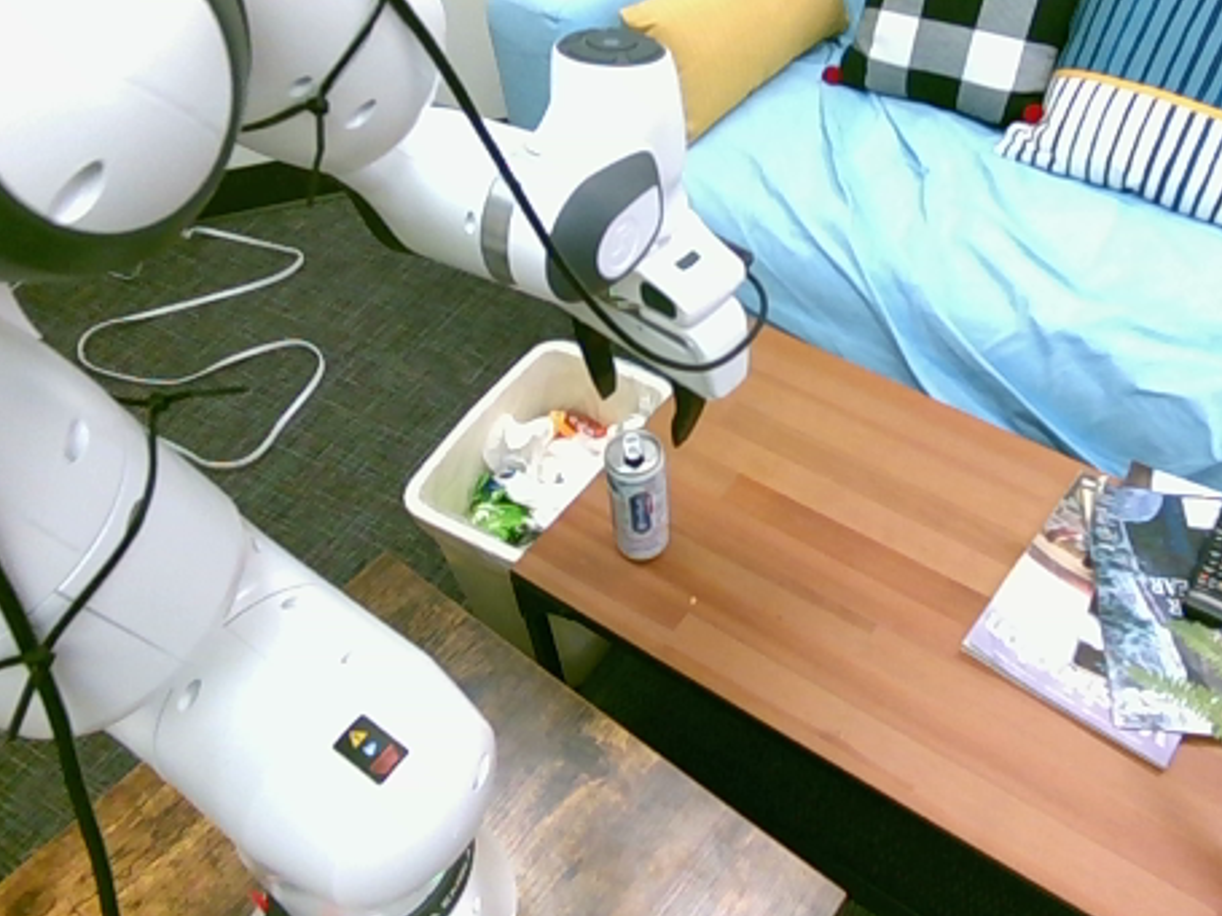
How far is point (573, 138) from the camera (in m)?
0.627
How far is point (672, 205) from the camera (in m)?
0.726
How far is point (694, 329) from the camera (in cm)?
74.4
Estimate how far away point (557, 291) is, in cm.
63.9
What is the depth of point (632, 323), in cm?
81.1
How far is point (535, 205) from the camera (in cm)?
61.5
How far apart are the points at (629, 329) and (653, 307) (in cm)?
6.7
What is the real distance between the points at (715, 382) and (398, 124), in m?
0.389
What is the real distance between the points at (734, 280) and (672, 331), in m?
0.068
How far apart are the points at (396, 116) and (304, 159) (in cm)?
4.1
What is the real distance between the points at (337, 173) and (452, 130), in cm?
22.1
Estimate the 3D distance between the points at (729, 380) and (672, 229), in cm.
12.0
